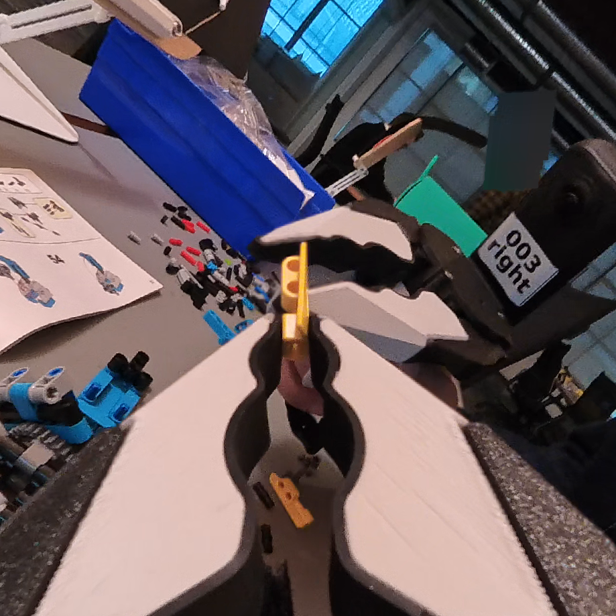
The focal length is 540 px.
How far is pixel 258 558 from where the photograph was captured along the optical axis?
7.4 cm

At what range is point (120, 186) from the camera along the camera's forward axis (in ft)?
1.709

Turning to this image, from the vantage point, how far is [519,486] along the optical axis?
0.080 metres

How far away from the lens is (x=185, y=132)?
0.613 meters

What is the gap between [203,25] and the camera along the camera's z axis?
52.8 cm

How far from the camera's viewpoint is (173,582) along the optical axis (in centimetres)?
6.4
